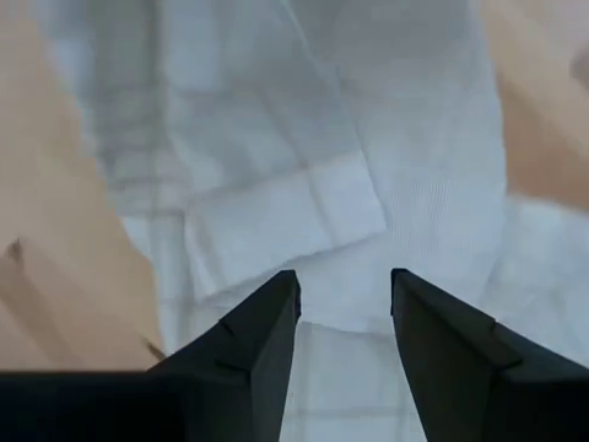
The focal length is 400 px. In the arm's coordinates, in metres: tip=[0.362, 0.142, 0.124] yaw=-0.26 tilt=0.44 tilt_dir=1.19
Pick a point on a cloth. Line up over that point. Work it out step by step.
Cloth: pixel (324, 161)
Going straight down, the gripper lands at: (316, 268)
Error right in the image ≈ 0.005 m
Error up in the image ≈ 0.064 m
Image right, in the arm's axes = (cos(yaw), sin(yaw)) = (cos(-0.26), sin(-0.26)) = (0.966, -0.257)
Image up, in the arm's axes = (-sin(yaw), cos(yaw)) = (0.257, 0.966)
Move = error right * image right + error up * image up = 0.005 * (0.966, -0.257) + 0.064 * (0.257, 0.966) = (0.021, 0.061) m
New position = tip + move = (0.362, 0.142) + (0.021, 0.061) = (0.383, 0.203) m
Distance to move = sqrt(0.021^2 + 0.061^2) = 0.065 m
Lined up before moving (within 0.02 m)? 0.065 >= 0.02, so no
